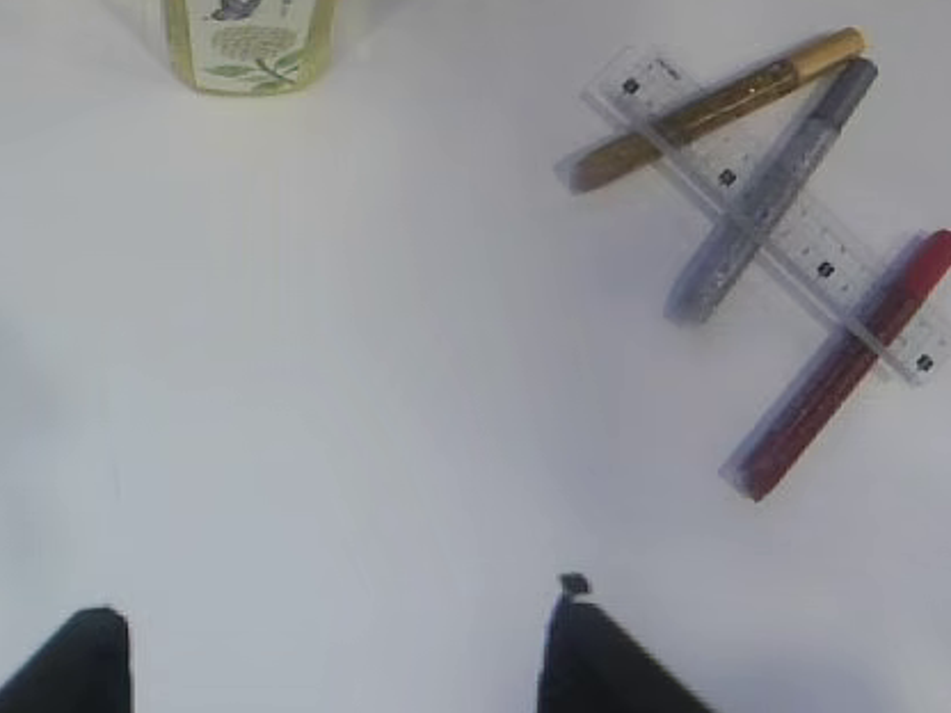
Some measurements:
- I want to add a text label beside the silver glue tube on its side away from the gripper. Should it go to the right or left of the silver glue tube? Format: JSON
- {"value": "right"}
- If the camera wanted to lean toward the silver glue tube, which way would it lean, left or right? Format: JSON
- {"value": "right"}
